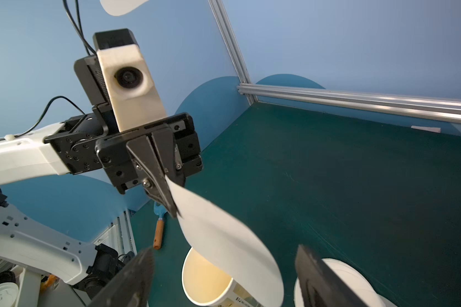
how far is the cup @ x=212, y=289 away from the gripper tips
0.217 metres
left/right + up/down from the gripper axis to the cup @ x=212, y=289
0.012 metres to the left, then 0.192 metres down
